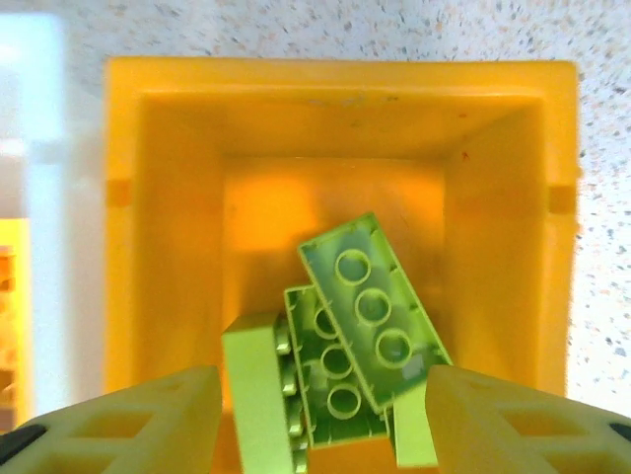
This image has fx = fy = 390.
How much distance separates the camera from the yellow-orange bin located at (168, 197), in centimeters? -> 11.3 centimeters
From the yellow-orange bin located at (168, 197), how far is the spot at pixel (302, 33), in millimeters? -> 108 millimeters
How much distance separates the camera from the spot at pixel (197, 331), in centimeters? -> 13.9 centimeters
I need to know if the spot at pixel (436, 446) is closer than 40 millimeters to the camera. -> Nope
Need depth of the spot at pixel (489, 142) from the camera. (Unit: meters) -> 0.122 meters
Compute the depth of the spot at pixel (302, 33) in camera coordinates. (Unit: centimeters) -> 17.4 centimeters
